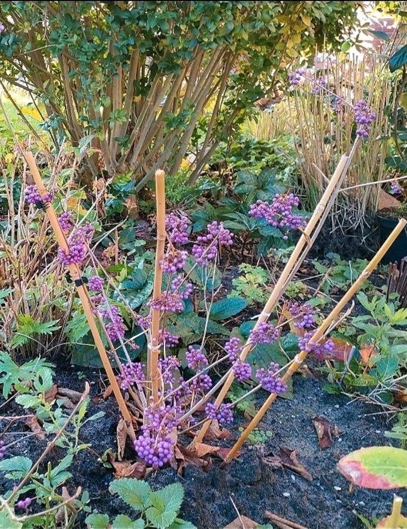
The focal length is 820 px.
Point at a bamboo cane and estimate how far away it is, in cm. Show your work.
Position in the image: (285, 274)
Edge pixels: (194, 443), (349, 157)
Size in pixels = √((349 - 194)² + (443 - 157)²) = 325 px
Physical size ≈ 44.2 cm
Distance from the camera = focal length × physical size / size in pixels = 820 × 44.2 / 325 = 111.5 cm
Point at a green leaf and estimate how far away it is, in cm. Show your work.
Position in the image: (132, 492)
Edge pixels: (111, 481), (150, 502)
Size in pixels = √((150 - 111)² + (502 - 481)²) = 44 px
Physical size ≈ 5.7 cm
Distance from the camera = focal length × physical size / size in pixels = 820 × 5.7 / 44 = 106.2 cm
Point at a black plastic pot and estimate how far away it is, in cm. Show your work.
Position in the image: (397, 244)
Edge pixels: (379, 211), (399, 262)
Size in pixels = √((399 - 379)² + (262 - 211)²) = 55 px
Physical size ≈ 14.6 cm
Distance from the camera = focal length × physical size / size in pixels = 820 × 14.6 / 55 = 217.7 cm
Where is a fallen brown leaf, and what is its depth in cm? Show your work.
Position in the image: (288, 462)
Edge pixels: (266, 455), (312, 476)
Size in pixels = √((312 - 266)² + (476 - 455)²) = 51 px
Physical size ≈ 7.8 cm
Distance from the camera = focal length × physical size / size in pixels = 820 × 7.8 / 51 = 125.4 cm
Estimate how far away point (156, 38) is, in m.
1.904
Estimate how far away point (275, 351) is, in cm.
144.6
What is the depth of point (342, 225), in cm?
217.5
